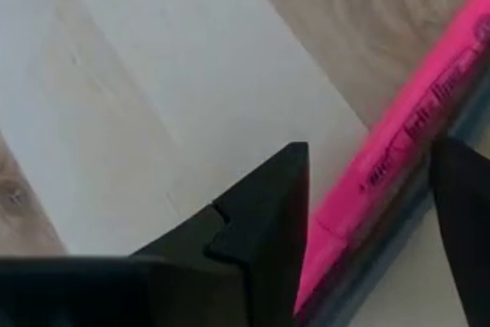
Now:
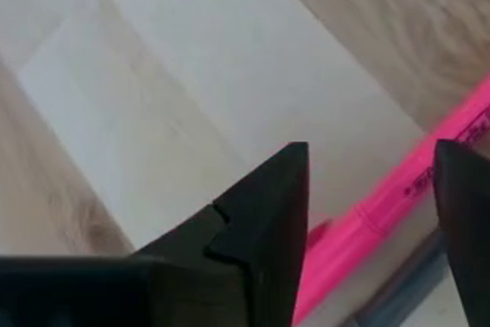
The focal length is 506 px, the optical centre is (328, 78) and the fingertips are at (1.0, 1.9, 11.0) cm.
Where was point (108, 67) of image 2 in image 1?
[35, 15]
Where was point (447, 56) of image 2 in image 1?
[382, 29]
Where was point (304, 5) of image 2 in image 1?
out of view
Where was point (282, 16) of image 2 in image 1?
out of view
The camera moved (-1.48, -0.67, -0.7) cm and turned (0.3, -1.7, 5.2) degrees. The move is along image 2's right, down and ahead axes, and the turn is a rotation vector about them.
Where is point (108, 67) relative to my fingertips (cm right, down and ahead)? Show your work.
Match in image 1: (35, 15)
Lens distortion: small
Without the rotation = (35, 15) rotated by (-0.3, 1.7, -5.2) degrees = (51, 44)
Disparity in x = 51 - 108 = -57 px
Pixels from centre = 51 - 328 = -277 px
Depth = (focal length × move right - pixels from centre × move ahead) / disparity = (506 × (-1.48) - (-277) × (-0.7)) / (-57) = (-748.88 - 193.9) / (-57) = -942.78 / (-57) = 16.5 cm
Right of the camera = (x - centre x) × depth / focal length = (108 - 328) × 16.5 / 506 = -7.2 cm
Down from the camera = (y - centre y) × depth / focal length = (67 - 78) × 16.5 / 506 = -0.4 cm
From the fingertips = (right, down, depth) - fingertips = (-7.2, -0.4, 16.5) - (1.0, 1.9, 11.0) = (-8.2, -2.3, 5.5) cm
Is that point where the fingertips would close? no
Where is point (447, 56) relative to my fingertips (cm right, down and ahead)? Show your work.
Match in image 1: (382, 29)
Lens distortion: small
Without the rotation = (382, 29) rotated by (-0.3, 1.7, -5.2) degrees = (393, 26)
Disparity in x = 393 - 447 = -54 px
Pixels from centre = 393 - 328 = 65 px
Depth = (focal length × move right - pixels from centre × move ahead) / disparity = (506 × (-1.48) - 65 × (-0.7)) / (-54) = (-748.88 - (-45.5)) / (-54) = -703.38 / (-54) = 13.0 cm
Right of the camera = (x - centre x) × depth / focal length = (447 - 328) × 13.0 / 506 = 3.1 cm
Down from the camera = (y - centre y) × depth / focal length = (56 - 78) × 13.0 / 506 = -0.6 cm
From the fingertips = (right, down, depth) - fingertips = (3.1, -0.6, 13.0) - (1.0, 1.9, 11.0) = (2.1, -2.5, 2.0) cm
Is that point where the fingertips would close? no
